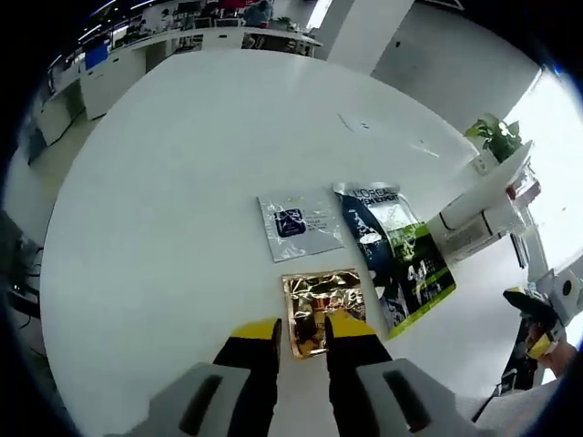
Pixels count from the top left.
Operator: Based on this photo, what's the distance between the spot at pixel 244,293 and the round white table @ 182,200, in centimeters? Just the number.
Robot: 9.4
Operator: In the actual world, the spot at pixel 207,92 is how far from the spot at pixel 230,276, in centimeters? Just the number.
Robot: 30.0
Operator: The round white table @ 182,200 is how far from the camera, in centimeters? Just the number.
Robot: 14.0
